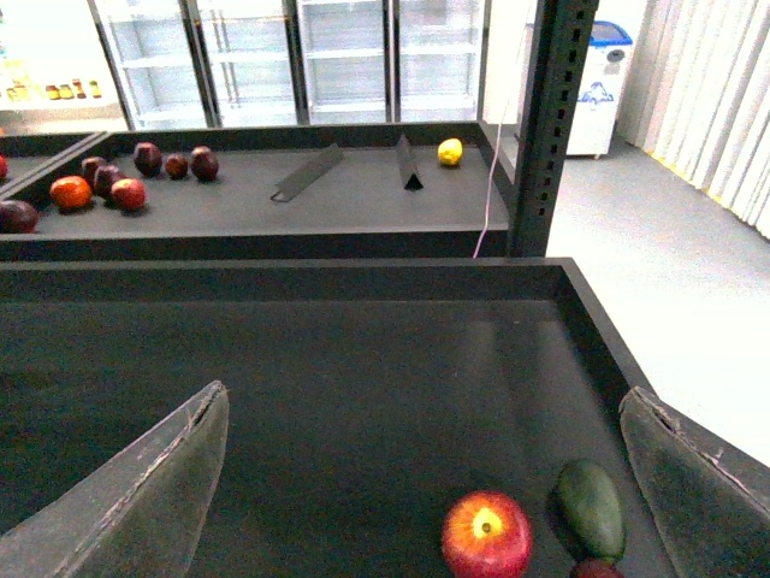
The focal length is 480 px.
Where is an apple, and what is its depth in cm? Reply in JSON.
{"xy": [487, 536], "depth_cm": 41.3}
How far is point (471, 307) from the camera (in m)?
0.817
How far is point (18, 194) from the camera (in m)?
1.172
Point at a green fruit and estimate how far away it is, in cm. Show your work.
Pixel: (590, 505)
Edge pixels: (566, 520), (620, 501)
Size in the image = sqrt((620 - 566)^2 + (520 - 501)^2) = 57 px
True size ≈ 5.4 cm
Depth = focal length * true size / size in the image = 480 * 5.4 / 57 = 45.5 cm
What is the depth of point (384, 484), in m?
0.531
